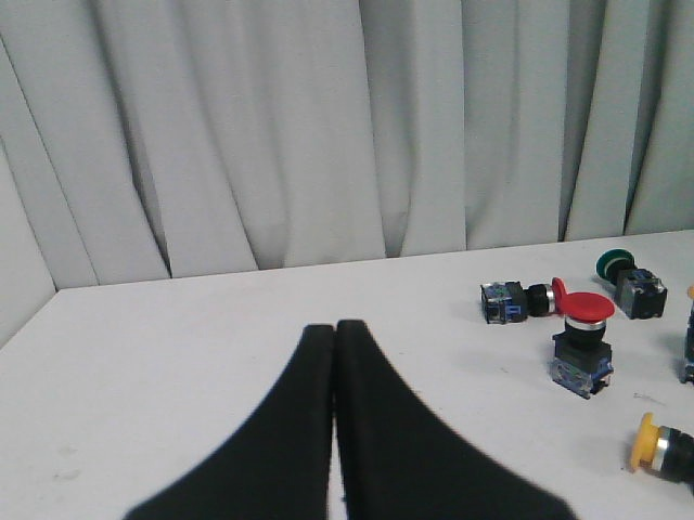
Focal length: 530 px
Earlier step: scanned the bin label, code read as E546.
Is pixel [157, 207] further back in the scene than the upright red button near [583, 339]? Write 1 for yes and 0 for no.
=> 1
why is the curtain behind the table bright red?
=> it's not red, it's light grey
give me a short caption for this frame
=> Coloured-top parts scattered on white table
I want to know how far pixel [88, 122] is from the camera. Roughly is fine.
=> 56 centimeters.
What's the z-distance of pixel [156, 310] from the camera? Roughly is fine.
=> 58 centimeters.
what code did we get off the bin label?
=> The bin label code was E546.
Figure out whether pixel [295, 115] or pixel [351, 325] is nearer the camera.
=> Pixel [351, 325].
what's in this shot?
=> A white table in front of a pale grey curtain, with several small dark parts with coloured round tops on the right and a dark gripper tip at the bottom.
